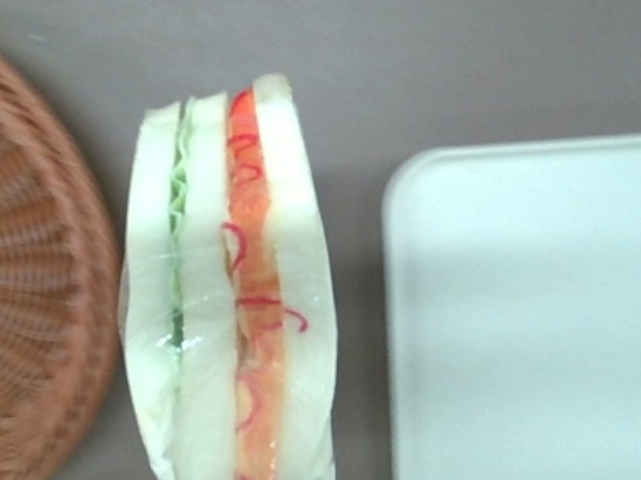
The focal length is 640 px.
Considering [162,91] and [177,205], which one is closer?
[177,205]

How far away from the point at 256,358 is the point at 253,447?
20 millimetres

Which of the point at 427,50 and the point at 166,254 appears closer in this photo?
the point at 166,254

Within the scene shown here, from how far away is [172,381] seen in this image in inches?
5.46

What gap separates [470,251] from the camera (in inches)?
14.92

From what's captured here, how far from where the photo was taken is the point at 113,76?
0.359m

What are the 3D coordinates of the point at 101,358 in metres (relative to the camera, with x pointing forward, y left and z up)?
(0.322, 0.113, -0.062)

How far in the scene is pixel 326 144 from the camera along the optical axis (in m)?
0.370

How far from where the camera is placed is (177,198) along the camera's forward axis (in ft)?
0.563

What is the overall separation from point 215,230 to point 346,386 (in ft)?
0.816

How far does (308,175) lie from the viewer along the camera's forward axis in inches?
6.83

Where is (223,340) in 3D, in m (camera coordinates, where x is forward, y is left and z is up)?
(0.143, 0.022, -0.023)

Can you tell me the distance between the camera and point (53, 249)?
13.94 inches

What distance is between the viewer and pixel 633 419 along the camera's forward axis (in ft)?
1.298

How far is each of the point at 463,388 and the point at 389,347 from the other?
0.173ft

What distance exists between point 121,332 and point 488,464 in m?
0.311

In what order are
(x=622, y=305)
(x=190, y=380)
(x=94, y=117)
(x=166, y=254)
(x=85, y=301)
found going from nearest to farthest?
(x=190, y=380) < (x=166, y=254) < (x=85, y=301) < (x=94, y=117) < (x=622, y=305)
